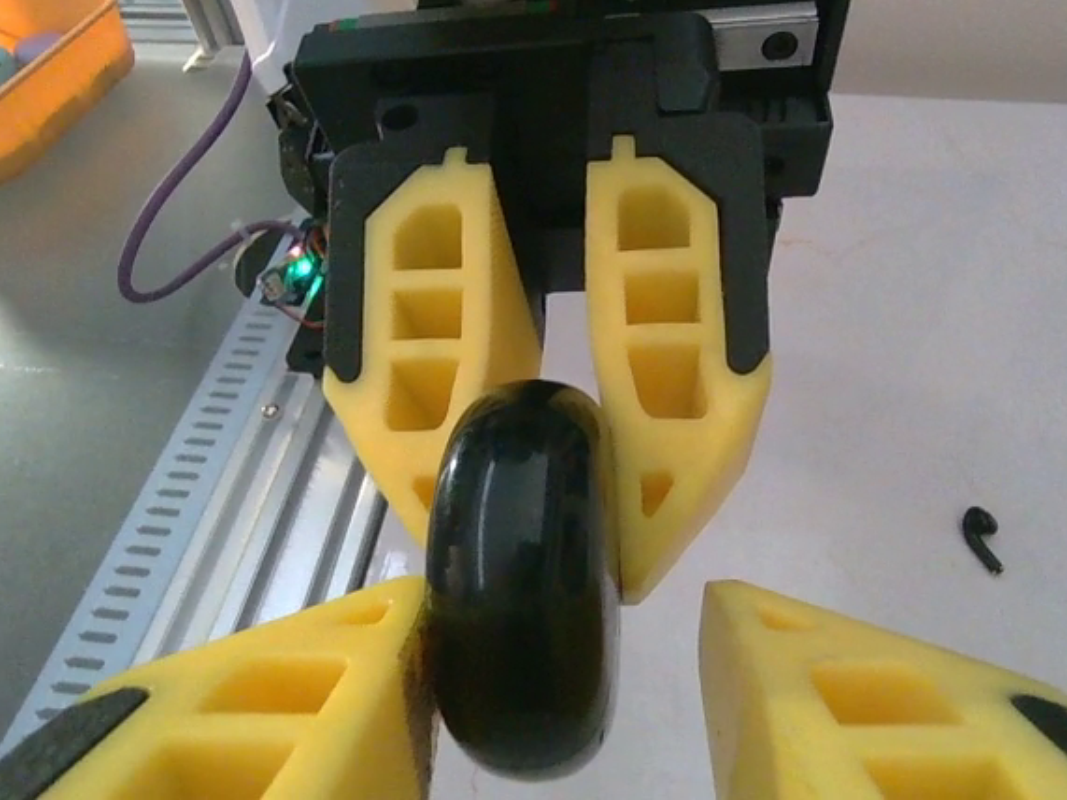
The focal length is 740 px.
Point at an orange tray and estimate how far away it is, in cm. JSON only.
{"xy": [21, 118], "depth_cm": 56.4}
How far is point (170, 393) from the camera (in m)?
0.434
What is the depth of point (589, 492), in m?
0.082
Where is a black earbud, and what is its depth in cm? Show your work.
Pixel: (981, 524)
Edges: (977, 506), (984, 566)
Apparent span = √((984 − 977)² + (566 − 506)²) = 60 px
Physical span ≈ 2.8 cm
Distance from the camera = focal length × physical span / apparent span = 740 × 2.8 / 60 = 34.5 cm
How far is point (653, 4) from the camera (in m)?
0.126
